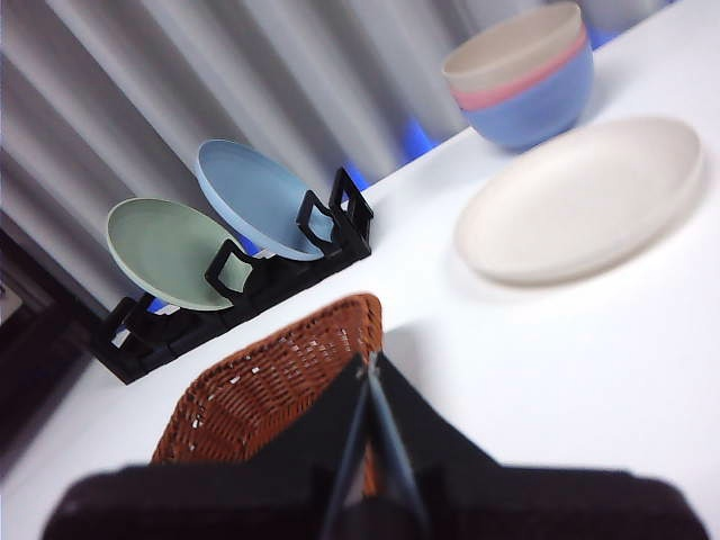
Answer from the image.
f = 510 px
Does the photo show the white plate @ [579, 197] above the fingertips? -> Yes.
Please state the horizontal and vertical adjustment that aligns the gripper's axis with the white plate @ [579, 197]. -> Right by 7.1 in, then down by 1.2 in.
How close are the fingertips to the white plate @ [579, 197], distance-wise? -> 14.8 in.
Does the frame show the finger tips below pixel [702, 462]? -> No.
